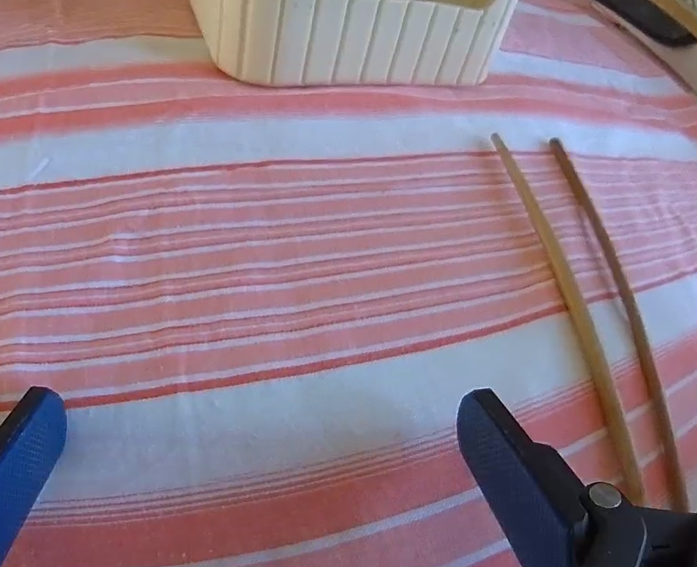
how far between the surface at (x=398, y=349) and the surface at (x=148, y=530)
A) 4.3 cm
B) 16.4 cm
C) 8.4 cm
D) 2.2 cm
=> C
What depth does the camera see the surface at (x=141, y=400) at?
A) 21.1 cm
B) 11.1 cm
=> B
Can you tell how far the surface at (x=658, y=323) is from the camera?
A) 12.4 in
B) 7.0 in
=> B
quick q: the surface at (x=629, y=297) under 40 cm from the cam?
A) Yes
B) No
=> A
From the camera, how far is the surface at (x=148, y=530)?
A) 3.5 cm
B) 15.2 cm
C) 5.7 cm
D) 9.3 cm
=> D
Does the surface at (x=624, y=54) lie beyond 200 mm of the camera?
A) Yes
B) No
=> A
